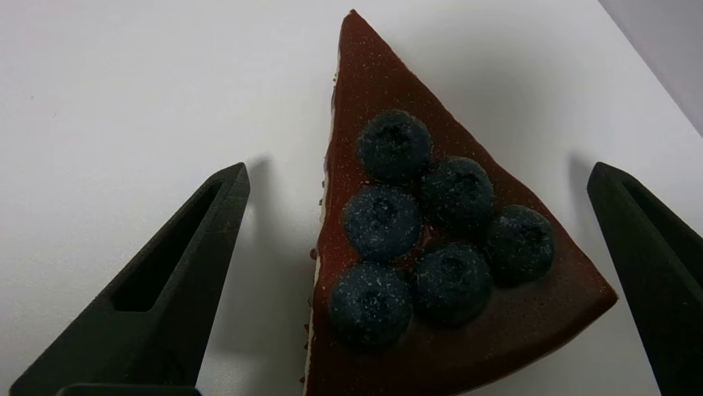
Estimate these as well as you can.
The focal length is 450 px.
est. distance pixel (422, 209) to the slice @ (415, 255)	1.0 centimeters
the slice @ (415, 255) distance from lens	9.9 centimeters
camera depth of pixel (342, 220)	9.9 centimeters
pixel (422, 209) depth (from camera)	10.0 centimeters
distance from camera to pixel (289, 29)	17.3 centimeters
